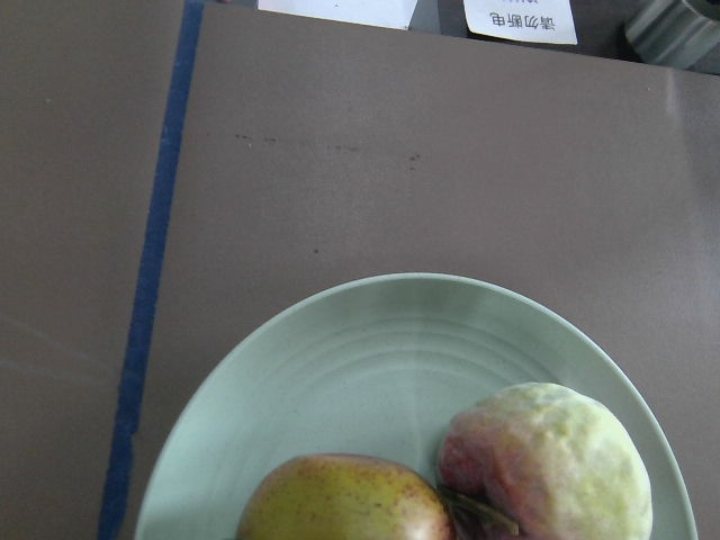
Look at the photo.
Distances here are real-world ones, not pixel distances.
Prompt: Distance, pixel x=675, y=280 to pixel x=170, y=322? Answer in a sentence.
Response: Measured point to point, pixel x=675, y=280 and pixel x=170, y=322 are 26.5 cm apart.

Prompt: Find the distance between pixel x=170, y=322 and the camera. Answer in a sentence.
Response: In this image, the depth of pixel x=170, y=322 is roughly 23.7 cm.

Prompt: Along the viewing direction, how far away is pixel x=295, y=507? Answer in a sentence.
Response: The range from the camera to pixel x=295, y=507 is 15.2 cm.

